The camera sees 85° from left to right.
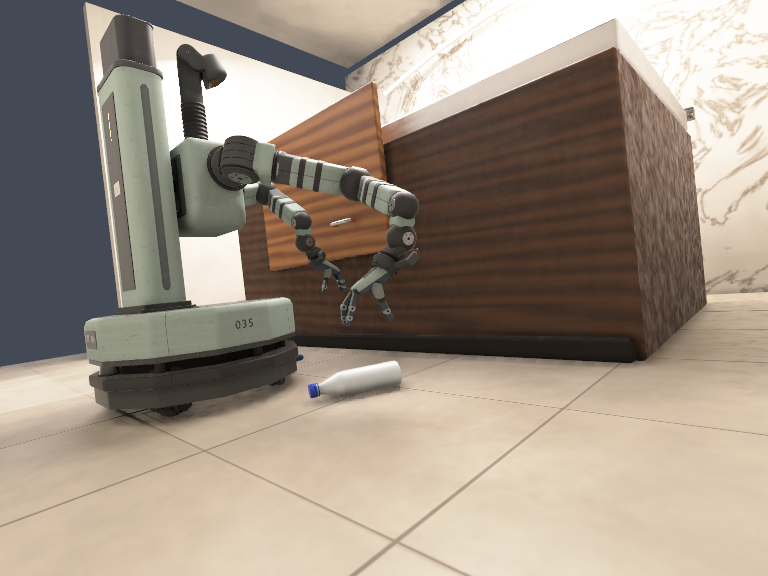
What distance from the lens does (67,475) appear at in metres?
0.69

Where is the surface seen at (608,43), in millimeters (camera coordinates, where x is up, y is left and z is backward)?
(610, -560, -1041)

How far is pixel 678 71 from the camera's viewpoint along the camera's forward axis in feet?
7.39

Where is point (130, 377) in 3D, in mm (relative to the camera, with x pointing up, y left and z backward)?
(-201, 571, -939)

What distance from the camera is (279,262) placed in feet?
6.46

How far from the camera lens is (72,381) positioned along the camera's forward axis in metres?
1.65

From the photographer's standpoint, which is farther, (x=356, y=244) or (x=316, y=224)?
(x=316, y=224)

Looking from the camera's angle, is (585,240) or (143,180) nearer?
(143,180)

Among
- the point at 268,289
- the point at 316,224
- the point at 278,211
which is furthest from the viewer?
the point at 268,289

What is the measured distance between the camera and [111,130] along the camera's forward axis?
104.4 cm

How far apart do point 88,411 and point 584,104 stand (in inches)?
59.64

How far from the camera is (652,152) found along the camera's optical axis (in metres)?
1.22

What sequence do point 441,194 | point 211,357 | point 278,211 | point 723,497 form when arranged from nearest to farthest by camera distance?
point 723,497, point 211,357, point 441,194, point 278,211

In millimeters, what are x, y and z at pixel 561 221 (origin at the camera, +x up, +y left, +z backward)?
(176, -471, -1107)

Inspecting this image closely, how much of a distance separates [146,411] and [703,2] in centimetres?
307.8

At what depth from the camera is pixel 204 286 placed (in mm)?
2719

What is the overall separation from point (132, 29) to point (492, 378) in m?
1.22

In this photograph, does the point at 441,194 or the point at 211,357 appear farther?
the point at 441,194

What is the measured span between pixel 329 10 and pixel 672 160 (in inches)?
109.41

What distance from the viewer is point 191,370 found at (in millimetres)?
947

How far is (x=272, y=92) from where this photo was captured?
10.482ft

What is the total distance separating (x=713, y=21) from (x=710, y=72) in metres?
0.25

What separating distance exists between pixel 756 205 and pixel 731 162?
0.819 ft
